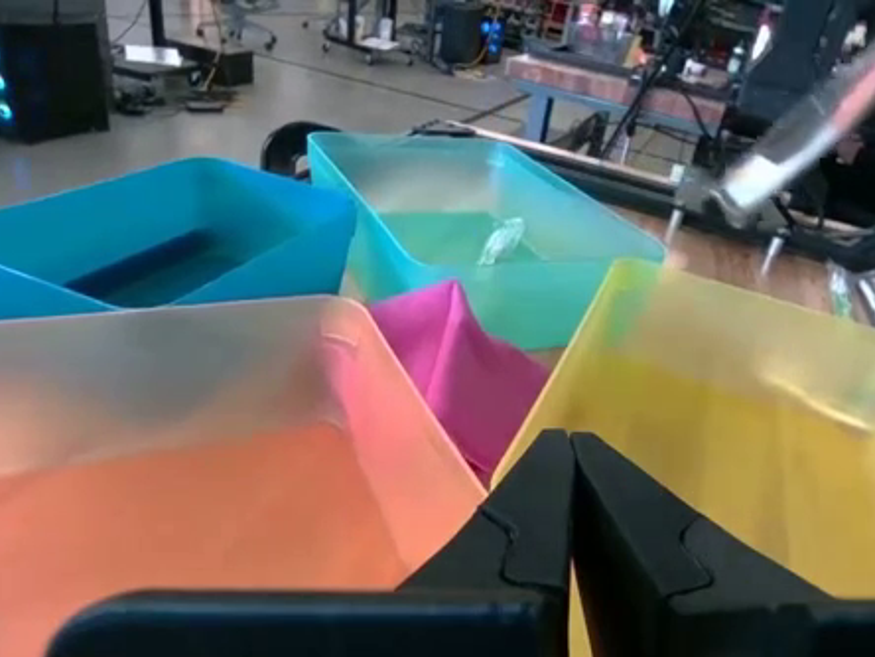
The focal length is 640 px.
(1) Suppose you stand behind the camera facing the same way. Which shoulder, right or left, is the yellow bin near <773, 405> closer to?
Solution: right
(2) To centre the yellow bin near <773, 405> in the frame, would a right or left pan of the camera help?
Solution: right
